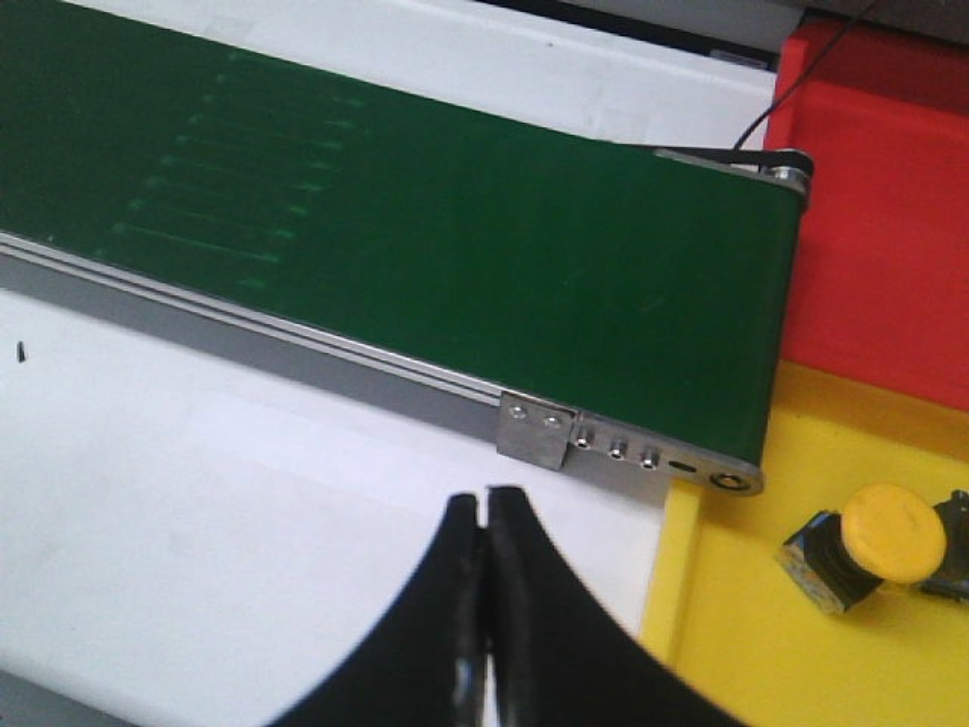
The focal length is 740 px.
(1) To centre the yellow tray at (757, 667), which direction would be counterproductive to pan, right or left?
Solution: left
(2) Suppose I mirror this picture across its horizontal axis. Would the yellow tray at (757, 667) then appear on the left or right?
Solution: right
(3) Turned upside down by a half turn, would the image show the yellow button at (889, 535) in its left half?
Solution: yes
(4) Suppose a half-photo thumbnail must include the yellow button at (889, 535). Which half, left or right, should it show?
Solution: right
